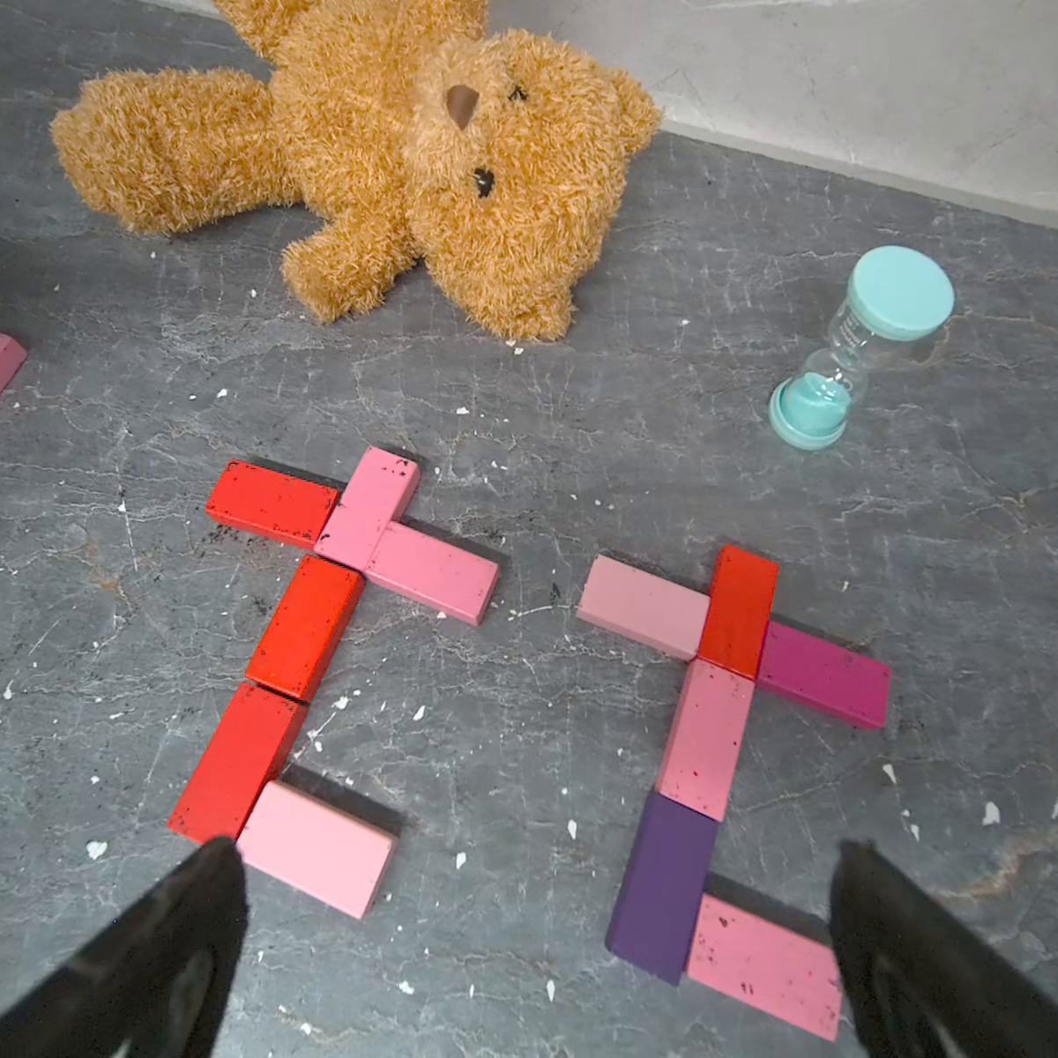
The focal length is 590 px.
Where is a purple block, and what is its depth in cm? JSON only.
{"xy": [651, 931], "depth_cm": 23.9}
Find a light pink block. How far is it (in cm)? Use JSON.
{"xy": [304, 839], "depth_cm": 24.6}
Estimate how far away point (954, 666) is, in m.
0.299
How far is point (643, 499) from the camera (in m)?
0.326
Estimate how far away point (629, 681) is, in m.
0.289
